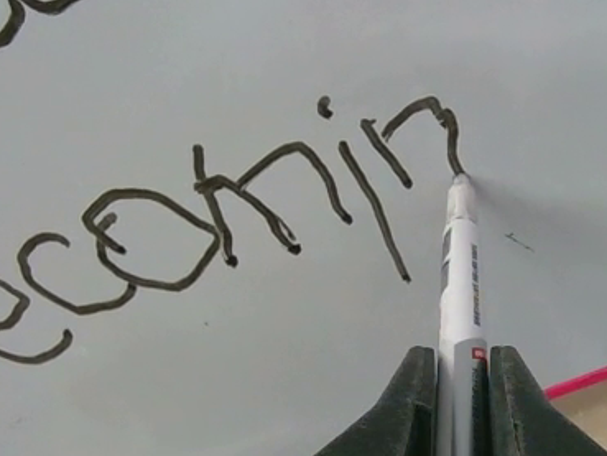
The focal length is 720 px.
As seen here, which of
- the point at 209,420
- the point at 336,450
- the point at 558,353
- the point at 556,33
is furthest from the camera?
the point at 209,420

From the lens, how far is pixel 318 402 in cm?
24.8

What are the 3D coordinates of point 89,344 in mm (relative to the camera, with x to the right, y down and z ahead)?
(-66, 38, 246)

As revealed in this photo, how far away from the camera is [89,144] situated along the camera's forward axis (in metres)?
0.207

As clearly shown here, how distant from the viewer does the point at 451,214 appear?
0.608 feet

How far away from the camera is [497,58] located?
17.5 cm

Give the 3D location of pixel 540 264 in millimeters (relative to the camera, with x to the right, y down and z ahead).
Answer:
(71, 11, 207)

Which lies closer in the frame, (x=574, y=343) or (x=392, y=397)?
(x=392, y=397)

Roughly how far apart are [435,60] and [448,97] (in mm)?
10

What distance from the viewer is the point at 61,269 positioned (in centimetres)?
23.2

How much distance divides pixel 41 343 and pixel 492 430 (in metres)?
0.180

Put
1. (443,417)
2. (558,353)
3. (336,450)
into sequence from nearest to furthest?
(336,450) < (443,417) < (558,353)

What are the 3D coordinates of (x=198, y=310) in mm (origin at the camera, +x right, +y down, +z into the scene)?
(-31, 26, 233)

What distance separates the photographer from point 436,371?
124 mm

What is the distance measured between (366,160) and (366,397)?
0.295ft

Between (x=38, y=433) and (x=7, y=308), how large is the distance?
0.184 feet

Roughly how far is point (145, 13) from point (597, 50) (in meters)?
0.109

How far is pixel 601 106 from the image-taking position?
0.178 meters

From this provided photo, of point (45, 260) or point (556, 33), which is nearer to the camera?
point (556, 33)

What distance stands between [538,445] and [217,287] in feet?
0.497

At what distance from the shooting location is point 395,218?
20.5 cm

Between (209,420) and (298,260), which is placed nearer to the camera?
(298,260)

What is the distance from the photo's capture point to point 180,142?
20.2cm
